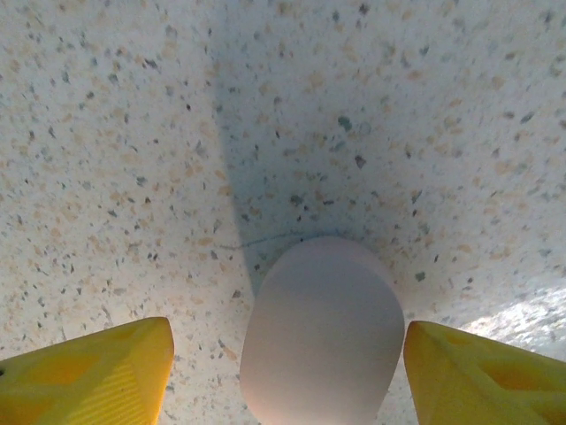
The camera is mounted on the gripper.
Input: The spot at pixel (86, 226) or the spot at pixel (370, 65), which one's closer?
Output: the spot at pixel (370, 65)
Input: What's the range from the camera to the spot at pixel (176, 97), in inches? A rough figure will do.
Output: 4 inches
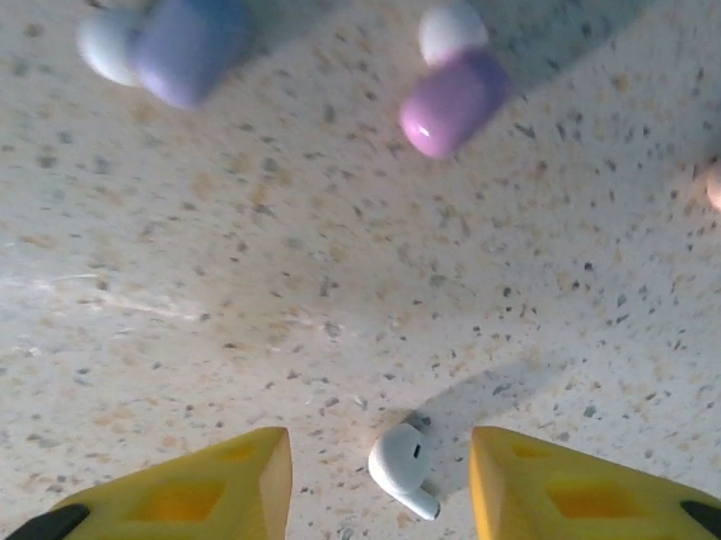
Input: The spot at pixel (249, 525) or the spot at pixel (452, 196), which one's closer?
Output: the spot at pixel (249, 525)
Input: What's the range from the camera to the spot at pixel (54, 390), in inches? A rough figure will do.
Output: 5 inches
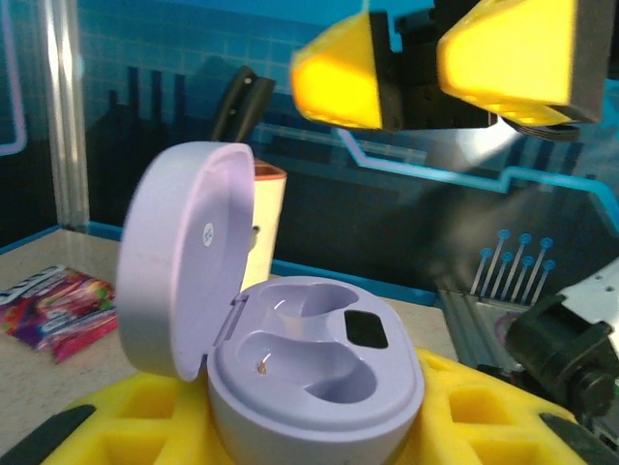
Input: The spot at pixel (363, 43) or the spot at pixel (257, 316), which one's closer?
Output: the spot at pixel (257, 316)
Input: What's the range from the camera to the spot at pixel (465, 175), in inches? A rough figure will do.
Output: 25 inches
